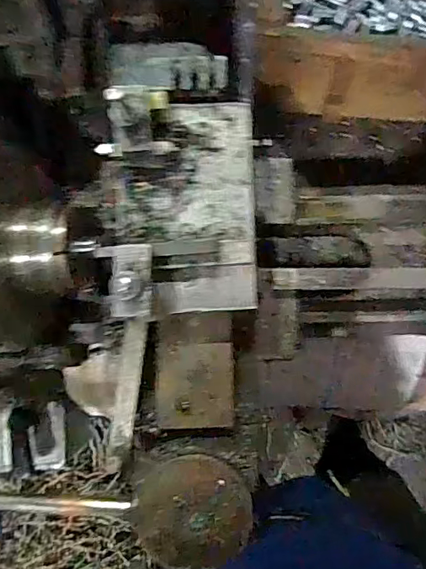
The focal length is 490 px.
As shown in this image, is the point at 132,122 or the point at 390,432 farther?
the point at 390,432

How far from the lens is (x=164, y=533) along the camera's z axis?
1.378 feet

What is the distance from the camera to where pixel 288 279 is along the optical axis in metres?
0.448

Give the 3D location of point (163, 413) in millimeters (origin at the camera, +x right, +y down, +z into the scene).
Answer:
(-43, 118, 444)

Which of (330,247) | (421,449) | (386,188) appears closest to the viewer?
(386,188)

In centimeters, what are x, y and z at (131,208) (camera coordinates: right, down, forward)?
(-6.6, -6.3, 41.9)

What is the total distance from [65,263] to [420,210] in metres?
0.341

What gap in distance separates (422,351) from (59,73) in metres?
0.519

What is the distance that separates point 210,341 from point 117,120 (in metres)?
0.197

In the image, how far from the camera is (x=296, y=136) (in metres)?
0.605

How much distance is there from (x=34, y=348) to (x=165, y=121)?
0.818ft

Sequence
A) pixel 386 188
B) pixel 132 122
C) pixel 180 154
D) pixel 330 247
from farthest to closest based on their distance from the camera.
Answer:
pixel 330 247 → pixel 386 188 → pixel 180 154 → pixel 132 122

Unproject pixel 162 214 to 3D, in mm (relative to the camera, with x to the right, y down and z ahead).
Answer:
(-41, -58, 417)

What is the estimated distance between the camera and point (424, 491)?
4.012 ft

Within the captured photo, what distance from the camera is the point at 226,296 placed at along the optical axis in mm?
410

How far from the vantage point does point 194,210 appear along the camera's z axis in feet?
1.370

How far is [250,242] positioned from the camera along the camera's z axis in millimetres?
409

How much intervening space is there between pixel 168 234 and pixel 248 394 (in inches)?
6.49

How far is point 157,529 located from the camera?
16.64 inches

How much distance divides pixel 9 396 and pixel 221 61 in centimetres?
47.7

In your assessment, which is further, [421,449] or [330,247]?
[421,449]

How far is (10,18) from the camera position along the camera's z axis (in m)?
0.517
